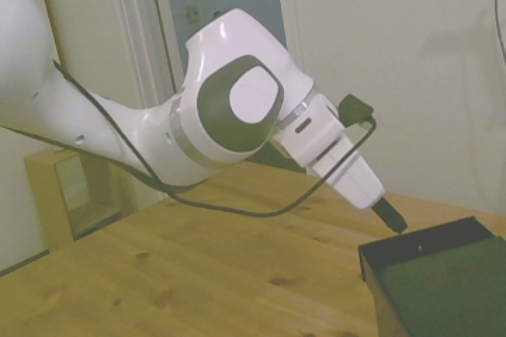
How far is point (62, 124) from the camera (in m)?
0.521
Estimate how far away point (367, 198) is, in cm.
58.4
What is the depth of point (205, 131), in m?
0.516
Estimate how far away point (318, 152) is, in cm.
57.6
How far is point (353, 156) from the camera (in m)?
0.578
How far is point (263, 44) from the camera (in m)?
0.599
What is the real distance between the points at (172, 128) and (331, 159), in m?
0.164
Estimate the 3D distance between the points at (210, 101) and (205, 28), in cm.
10.0
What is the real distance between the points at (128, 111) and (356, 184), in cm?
25.5
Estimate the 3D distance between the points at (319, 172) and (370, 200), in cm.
6.2
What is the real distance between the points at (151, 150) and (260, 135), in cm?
12.5
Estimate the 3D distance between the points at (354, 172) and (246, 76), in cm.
15.1
